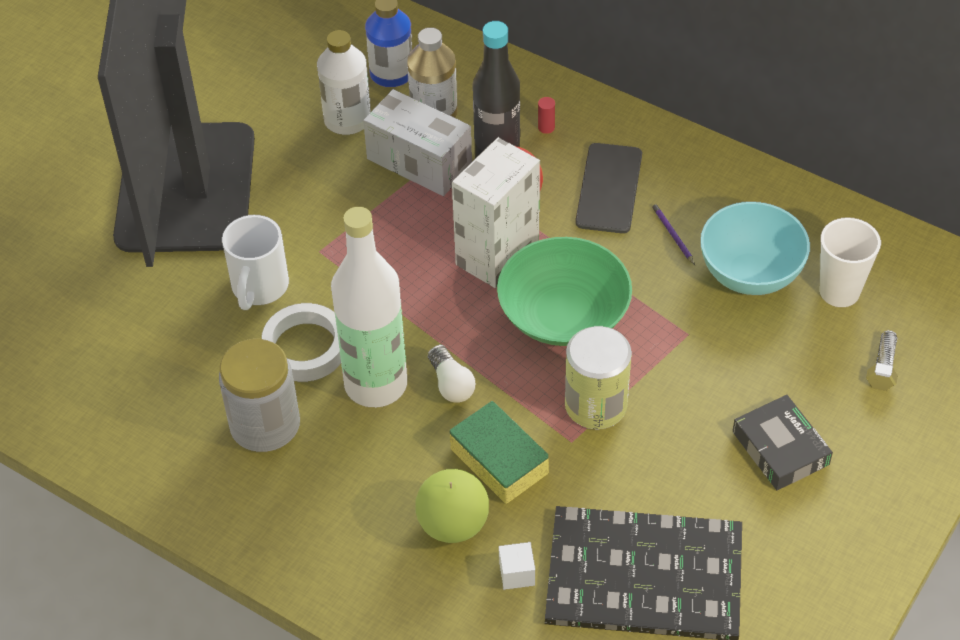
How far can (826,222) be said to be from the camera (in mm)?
2344

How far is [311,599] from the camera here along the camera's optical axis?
6.641 feet

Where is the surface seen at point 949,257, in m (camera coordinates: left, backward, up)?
(-0.590, -2.304, 0.079)

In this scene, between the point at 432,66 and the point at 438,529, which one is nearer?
the point at 438,529

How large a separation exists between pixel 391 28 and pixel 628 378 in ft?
2.060

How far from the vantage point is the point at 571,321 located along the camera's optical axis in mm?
2248

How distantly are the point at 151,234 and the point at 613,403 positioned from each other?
1.871ft

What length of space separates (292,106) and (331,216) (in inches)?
8.19

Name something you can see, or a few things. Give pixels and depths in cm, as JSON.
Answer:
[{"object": "cylinder", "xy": [546, 115], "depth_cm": 242.0}]

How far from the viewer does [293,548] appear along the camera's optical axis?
2.064 m

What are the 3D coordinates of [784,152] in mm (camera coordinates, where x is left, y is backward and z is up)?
(-436, -2622, 240)

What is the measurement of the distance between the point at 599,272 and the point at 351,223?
42.4 centimetres

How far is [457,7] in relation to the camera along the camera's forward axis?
2805 mm

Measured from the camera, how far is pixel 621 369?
207.5cm

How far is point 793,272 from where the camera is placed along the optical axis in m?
2.223

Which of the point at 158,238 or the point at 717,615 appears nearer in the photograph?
the point at 717,615

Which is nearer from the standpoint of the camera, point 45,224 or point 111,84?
point 111,84

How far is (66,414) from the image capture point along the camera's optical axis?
2.183 m
